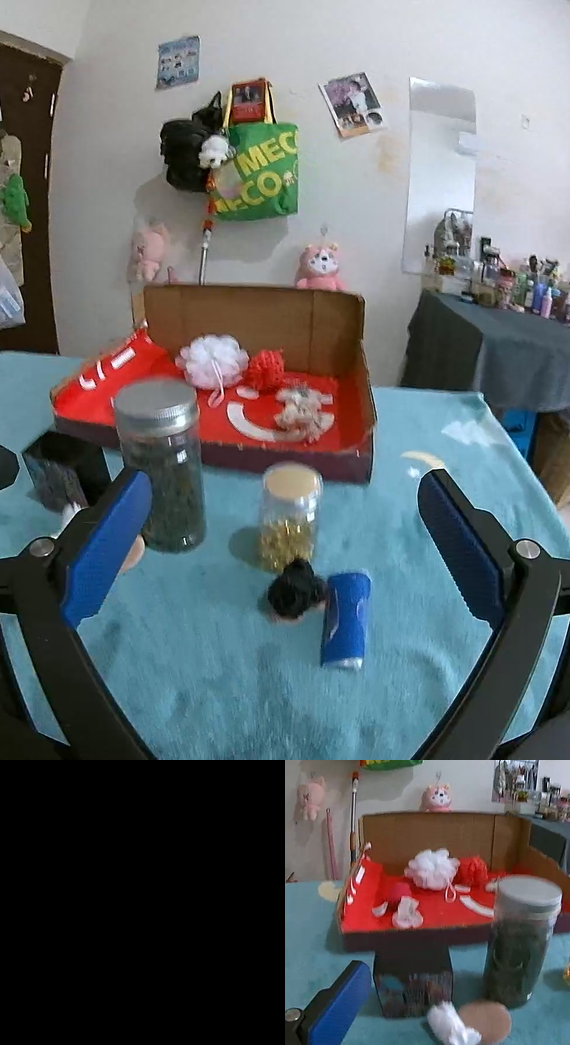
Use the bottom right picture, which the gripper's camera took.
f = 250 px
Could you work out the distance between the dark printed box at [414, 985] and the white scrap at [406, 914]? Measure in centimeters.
It's about 17.2 cm.

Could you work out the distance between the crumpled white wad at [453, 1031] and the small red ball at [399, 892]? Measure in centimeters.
It's about 26.1 cm.

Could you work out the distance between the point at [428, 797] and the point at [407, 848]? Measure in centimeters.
It's about 90.8 cm.

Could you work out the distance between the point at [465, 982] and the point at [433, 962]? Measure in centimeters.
It's about 8.2 cm.

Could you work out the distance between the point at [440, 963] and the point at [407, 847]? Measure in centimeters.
It's about 35.7 cm.

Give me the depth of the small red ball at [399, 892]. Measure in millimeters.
About 410 mm.

